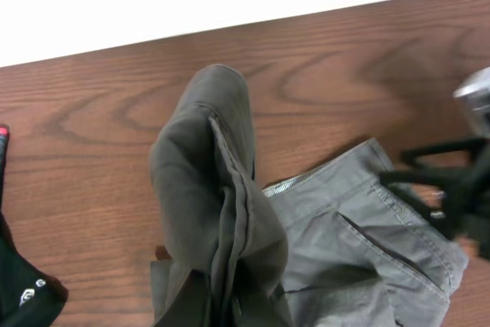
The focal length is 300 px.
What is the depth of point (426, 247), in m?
0.314
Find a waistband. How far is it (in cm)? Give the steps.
Pixel: (315, 190)
Edges: (321, 165), (338, 202)
Span in the image = sqrt((338 - 321)^2 + (202 - 165)^2) = 41 px
Actual span: about 4.5 cm
Depth = focal length * actual span / span in the image = 300 * 4.5 / 41 = 32.9 cm
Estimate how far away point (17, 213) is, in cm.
34.5
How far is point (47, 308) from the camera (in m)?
0.310
